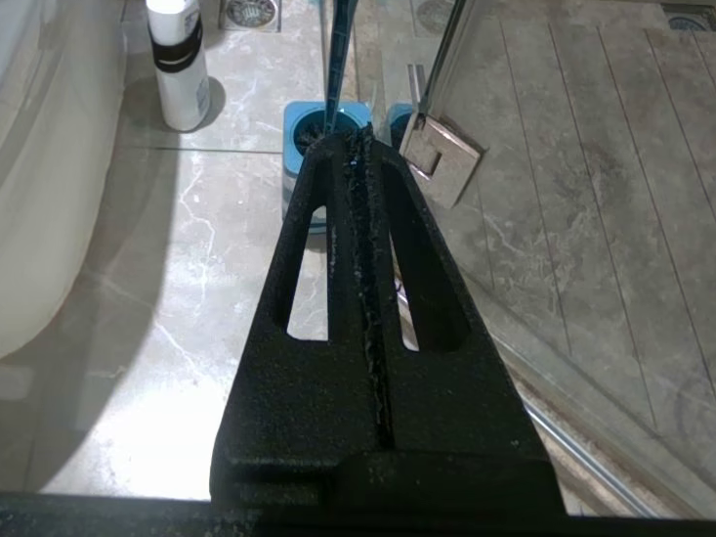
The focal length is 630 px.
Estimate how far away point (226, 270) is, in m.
0.728
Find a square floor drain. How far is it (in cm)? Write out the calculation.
Location: (250, 2)
Edge pixels: (221, 7), (279, 10)
Apparent size = sqrt((279 - 221)^2 + (10 - 7)^2) = 58 px
Real size: about 8.6 cm
Depth = focal length * real size / apparent size = 630 * 8.6 / 58 = 93.4 cm
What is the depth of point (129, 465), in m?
0.620
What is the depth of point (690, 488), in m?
0.578
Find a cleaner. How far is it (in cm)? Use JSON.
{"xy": [172, 2], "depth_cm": 66.1}
